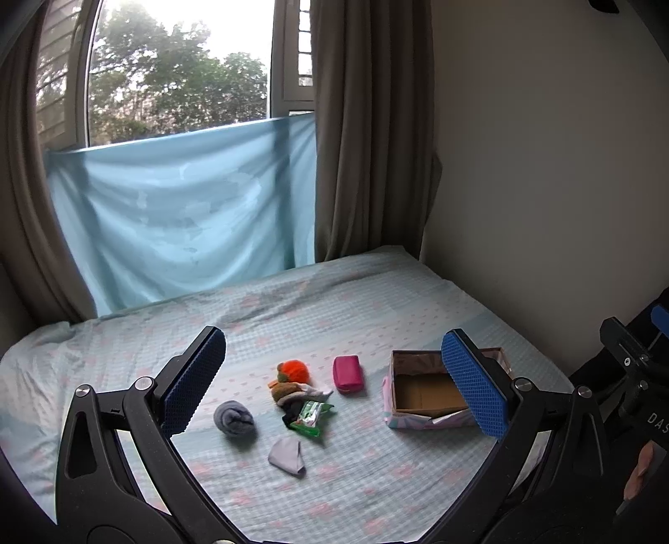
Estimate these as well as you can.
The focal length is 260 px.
Q: Is the cardboard box near x=430, y=393 nearer to the point the photo was taken from than the point at x=340, y=181? (Y/N)
A: Y
Q: What is the distance between the camera and the point at x=262, y=90 (meters)?
A: Approximately 0.907 m.
Q: how far between the point at x=262, y=90 and the point at x=541, y=311
(Unit: meters)
A: Around 1.439 m.
Q: How far away from the viewer does the point at x=315, y=240 sit (meters)?
A: 1.177 m, roughly.
Q: At what distance from the camera does the point at x=539, y=228 appear (meters)?
A: It's 0.705 m away.
Q: Could you estimate how far the point at x=210, y=261 is from the camera (meters)?
A: Roughly 1.103 m from the viewpoint.
Q: How far away from the viewer does the point at x=541, y=311 sit (meters)?
A: Roughly 0.730 m from the viewpoint.
